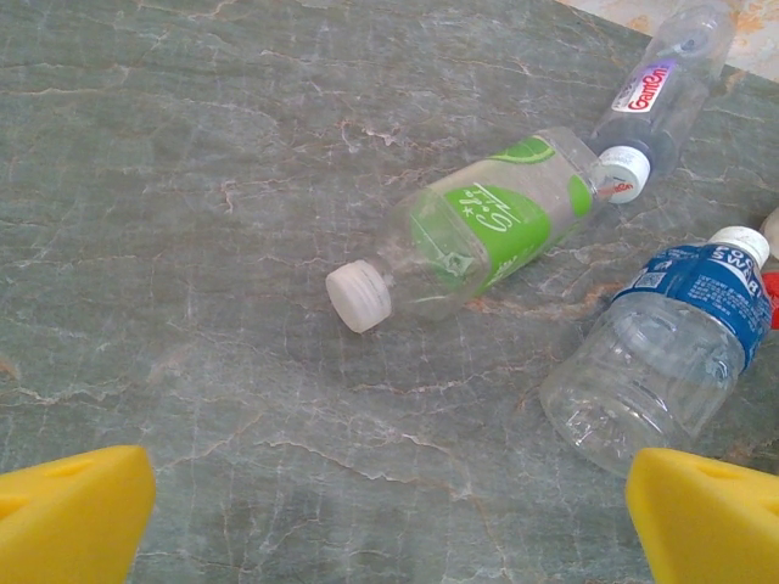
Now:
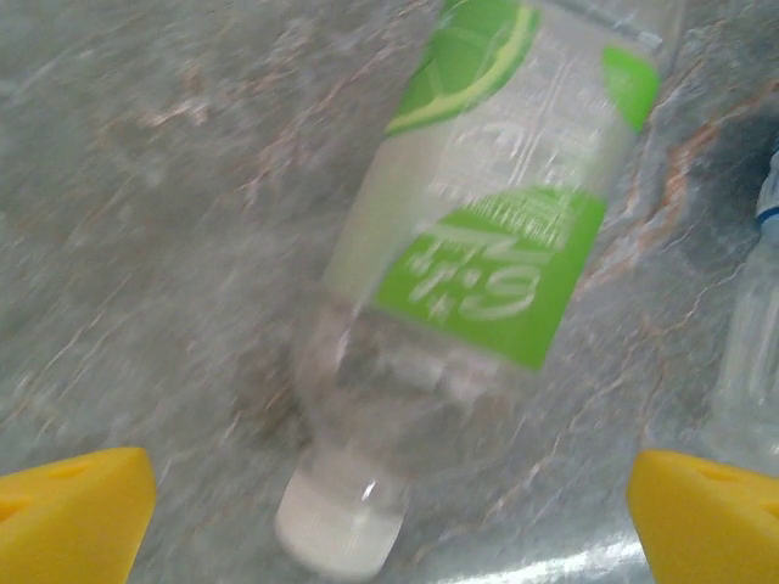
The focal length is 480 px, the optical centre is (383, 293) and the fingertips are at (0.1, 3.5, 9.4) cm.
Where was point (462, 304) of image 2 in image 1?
[478, 215]
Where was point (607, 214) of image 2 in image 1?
[550, 287]
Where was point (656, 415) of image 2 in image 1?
[532, 399]
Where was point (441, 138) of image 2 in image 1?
[500, 166]
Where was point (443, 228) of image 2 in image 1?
[483, 188]
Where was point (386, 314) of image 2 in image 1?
[444, 202]
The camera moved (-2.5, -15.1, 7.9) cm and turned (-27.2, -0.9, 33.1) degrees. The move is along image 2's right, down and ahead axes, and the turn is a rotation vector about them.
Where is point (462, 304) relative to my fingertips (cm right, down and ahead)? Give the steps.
Same point in image 1: (478, 215)
Lens distortion: small
With the camera's turn undone = (478, 215) rotated by (27.2, 0.9, -33.1) degrees = (361, -105)
Parallax in y = -105 - 304 = -409 px
Pixels from centre = -105 - 293 = -398 px
Depth = (focal length · move down - pixels from centre · move ahead) / parallax = (480 · (-15.1) - (-398) · 7.9) / (-409) = (-7248 - (-3144.2)) / (-409) = -4103.8 / (-409) = 10.0 cm
Right of the camera = (x - centre x) · depth / focal length = (462 - 383) · 10.0 / 480 = 1.6 cm
Down from the camera = (y - centre y) · depth / focal length = (304 - 293) · 10.0 / 480 = 0.2 cm
Offset = (right, down, depth) - fingertips = (1.6, 0.2, 10.0) - (0.1, 3.5, 9.4) = (1.5, -3.3, 0.6) cm
Is that point where the fingertips would close? no
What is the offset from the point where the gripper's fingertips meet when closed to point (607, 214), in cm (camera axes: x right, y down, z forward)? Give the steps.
Same point in image 1: (550, 287)
Lens distortion: small
With the camera's turn undone = (550, 287) rotated by (27.2, 0.9, -33.1) degrees = (480, -67)
Parallax in y = -67 - 214 = -281 px
Pixels from centre = -67 - 293 = -360 px
Depth = (focal length · move down - pixels from centre · move ahead) / parallax = (480 · (-15.1) - (-360) · 7.9) / (-281) = (-7248 - (-2844)) / (-281) = -4404 / (-281) = 15.7 cm
Right of the camera = (x - centre x) · depth / focal length = (607 - 383) · 15.7 / 480 = 7.3 cm
Down from the camera = (y - centre y) · depth / focal length = (214 - 293) · 15.7 / 480 = -2.6 cm
Offset = (right, down, depth) - fingertips = (7.3, -2.6, 15.7) - (0.1, 3.5, 9.4) = (7.2, -6.1, 6.3) cm
Is that point where the fingertips would close? no
